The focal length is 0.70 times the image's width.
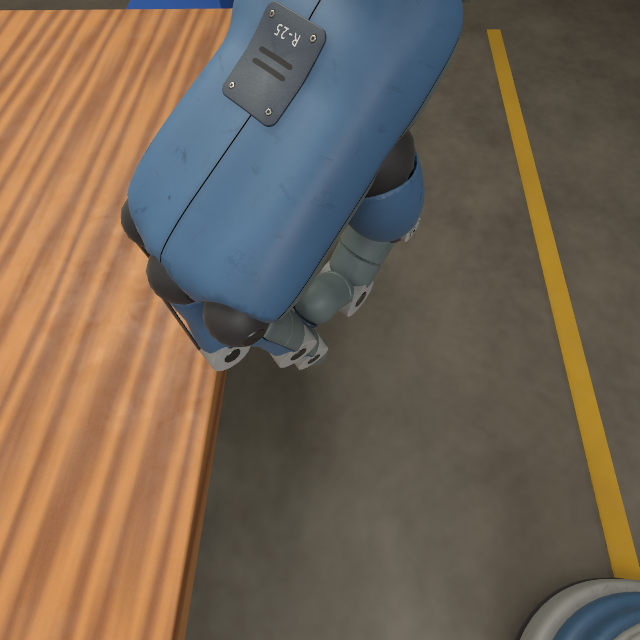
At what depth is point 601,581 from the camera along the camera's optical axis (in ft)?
3.497

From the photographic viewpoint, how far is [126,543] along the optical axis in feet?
1.886

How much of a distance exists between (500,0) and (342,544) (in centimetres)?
286.2

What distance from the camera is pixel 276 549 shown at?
1.230m

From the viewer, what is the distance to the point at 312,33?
170mm

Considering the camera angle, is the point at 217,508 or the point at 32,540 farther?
the point at 217,508

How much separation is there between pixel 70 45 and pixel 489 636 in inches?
70.15

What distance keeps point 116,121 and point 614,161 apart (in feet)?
6.276

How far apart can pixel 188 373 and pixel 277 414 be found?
2.495 ft

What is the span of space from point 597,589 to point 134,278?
3.955ft

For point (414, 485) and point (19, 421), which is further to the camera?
point (414, 485)

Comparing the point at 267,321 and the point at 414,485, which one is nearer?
the point at 267,321

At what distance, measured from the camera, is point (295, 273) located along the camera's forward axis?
18.5cm

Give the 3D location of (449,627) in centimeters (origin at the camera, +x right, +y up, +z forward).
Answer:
(32.2, -76.4, 113.4)

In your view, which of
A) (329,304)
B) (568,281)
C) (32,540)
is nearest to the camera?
(329,304)

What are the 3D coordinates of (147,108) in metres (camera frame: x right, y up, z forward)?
(-0.376, 0.461, 0.994)

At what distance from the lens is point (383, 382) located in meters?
1.453

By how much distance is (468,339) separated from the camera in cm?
151.8

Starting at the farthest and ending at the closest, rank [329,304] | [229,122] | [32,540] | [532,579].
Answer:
1. [532,579]
2. [32,540]
3. [329,304]
4. [229,122]

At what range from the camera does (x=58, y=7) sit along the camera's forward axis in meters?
2.631

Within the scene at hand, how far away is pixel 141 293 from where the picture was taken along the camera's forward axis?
0.759m

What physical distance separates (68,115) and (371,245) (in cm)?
100.5

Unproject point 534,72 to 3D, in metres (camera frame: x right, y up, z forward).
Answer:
(1.036, 1.195, 2.204)
